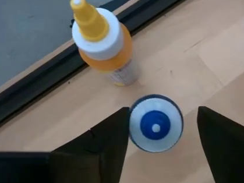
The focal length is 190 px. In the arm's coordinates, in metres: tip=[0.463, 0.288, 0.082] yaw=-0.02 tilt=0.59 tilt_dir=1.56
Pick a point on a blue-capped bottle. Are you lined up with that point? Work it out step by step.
Blue-capped bottle: at (155, 123)
Where the gripper would land: (165, 116)
Offset right in the picture ≈ -0.006 m
Offset up in the picture ≈ -0.004 m
Picture right, in the arm's axes = (cos(yaw), sin(yaw)) = (cos(-0.02), sin(-0.02)) = (1.000, -0.020)
Picture up, in the arm's axes = (-sin(yaw), cos(yaw)) = (0.020, 1.000)
Move = offset right × picture right + offset up × picture up = -0.006 × (1.000, -0.020) + (-0.004) × (0.020, 1.000) = (-0.006, -0.004) m
Goal = tip + move = (0.463, 0.288) + (-0.006, -0.004) = (0.457, 0.284) m
Length of the move = √((-0.006)² + (-0.004)²) = 0.007 m
Lined up (within 0.02 m)? 0.007 < 0.02, so yes
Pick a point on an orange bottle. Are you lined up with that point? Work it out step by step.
Orange bottle: at (103, 40)
Where the gripper would land: (165, 116)
Offset right in the picture ≈ -0.033 m
Offset up in the picture ≈ 0.039 m
Picture right, in the arm's axes = (cos(yaw), sin(yaw)) = (cos(-0.02), sin(-0.02)) = (1.000, -0.020)
Picture up, in the arm's axes = (-sin(yaw), cos(yaw)) = (0.020, 1.000)
Move = offset right × picture right + offset up × picture up = -0.033 × (1.000, -0.020) + 0.039 × (0.020, 1.000) = (-0.032, 0.040) m
Goal = tip + move = (0.463, 0.288) + (-0.032, 0.040) = (0.431, 0.328) m
Length of the move = √((-0.032)² + 0.040²) = 0.051 m
Lined up (within 0.02 m)? 0.051 ≥ 0.02, so no
